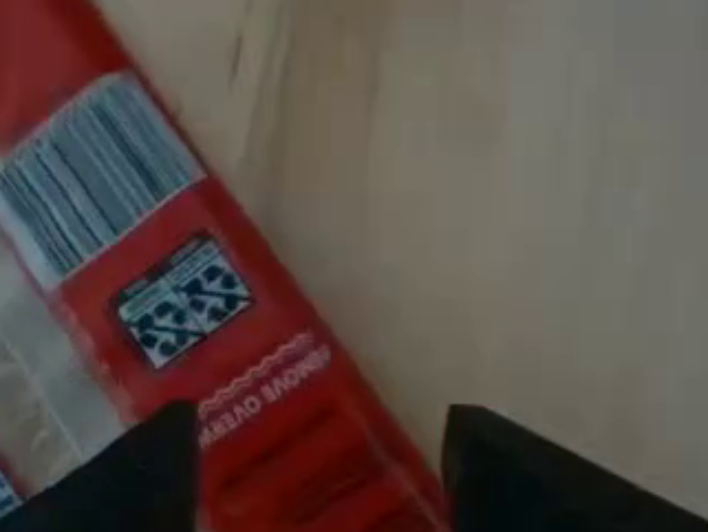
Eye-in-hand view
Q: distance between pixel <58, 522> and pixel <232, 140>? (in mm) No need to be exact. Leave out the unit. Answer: 78
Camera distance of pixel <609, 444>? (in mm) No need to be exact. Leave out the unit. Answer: 120
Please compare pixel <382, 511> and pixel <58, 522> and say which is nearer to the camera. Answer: pixel <58, 522>
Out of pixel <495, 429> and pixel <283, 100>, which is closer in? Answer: pixel <495, 429>
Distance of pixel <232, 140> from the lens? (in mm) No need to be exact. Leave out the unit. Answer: 125
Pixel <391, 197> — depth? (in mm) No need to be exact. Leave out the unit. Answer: 124
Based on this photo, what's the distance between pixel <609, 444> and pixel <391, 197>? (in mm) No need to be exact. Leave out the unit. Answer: 54
